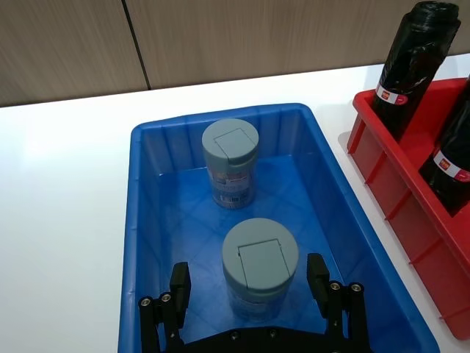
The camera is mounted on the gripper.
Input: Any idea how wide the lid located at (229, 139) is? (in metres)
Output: 0.046
